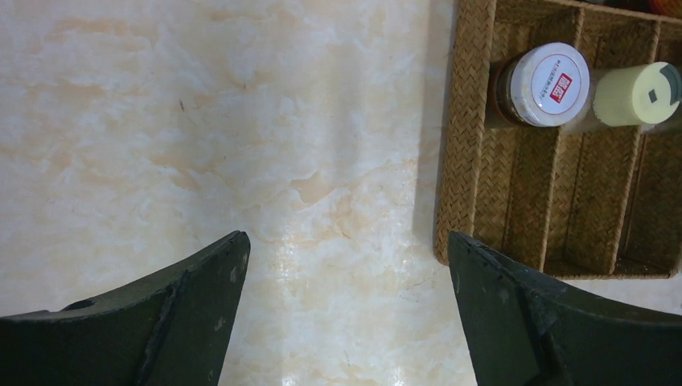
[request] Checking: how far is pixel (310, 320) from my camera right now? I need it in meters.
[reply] It's roughly 0.356m from the lens.
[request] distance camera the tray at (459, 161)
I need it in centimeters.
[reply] The depth is 32.0cm.
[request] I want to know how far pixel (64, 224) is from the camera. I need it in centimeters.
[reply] The depth is 29.5cm.
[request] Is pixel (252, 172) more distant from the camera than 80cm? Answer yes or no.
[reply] no
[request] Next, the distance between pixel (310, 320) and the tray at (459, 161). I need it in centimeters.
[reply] Roughly 21.6cm in a straight line.
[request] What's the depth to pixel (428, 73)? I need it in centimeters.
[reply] About 34.0cm.
